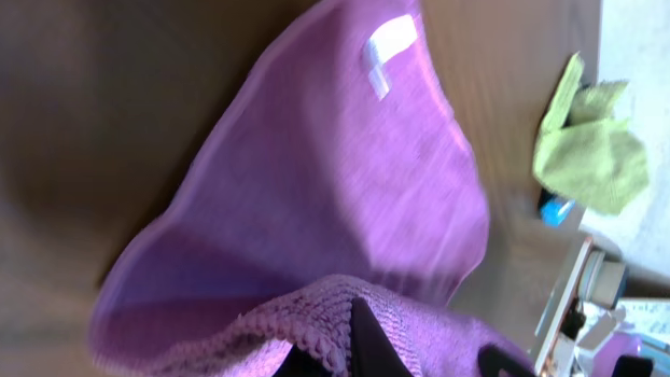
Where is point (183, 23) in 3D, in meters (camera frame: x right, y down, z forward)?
(-0.049, -0.053, 0.113)

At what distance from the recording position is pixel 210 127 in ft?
0.421

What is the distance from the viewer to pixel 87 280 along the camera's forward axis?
0.371ft

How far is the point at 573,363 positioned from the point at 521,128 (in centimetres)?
116.2

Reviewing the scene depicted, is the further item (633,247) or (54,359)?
(633,247)

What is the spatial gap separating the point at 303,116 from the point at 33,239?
102 mm

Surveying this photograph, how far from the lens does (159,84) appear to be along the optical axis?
0.369 ft

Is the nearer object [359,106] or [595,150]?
[359,106]

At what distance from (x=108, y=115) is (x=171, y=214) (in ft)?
0.126

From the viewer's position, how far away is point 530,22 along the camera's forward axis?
310 millimetres

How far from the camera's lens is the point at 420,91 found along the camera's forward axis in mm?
211

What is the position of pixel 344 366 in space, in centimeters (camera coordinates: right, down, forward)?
(0.2, 3.4, 6.6)

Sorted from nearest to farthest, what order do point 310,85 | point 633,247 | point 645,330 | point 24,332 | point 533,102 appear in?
point 24,332 → point 310,85 → point 533,102 → point 633,247 → point 645,330

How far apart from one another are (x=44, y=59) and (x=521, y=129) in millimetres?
396

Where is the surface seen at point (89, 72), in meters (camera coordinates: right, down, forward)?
(-0.070, -0.033, 0.099)

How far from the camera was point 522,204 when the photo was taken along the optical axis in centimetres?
45.4

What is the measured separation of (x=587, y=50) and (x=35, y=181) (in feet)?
2.006

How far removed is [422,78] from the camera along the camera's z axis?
20.9 centimetres

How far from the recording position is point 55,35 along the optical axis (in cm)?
9.2

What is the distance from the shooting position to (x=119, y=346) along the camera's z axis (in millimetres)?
122

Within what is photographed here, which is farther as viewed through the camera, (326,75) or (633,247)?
(633,247)

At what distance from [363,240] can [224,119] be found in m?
0.116

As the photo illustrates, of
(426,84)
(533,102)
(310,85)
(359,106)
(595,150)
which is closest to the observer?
(310,85)
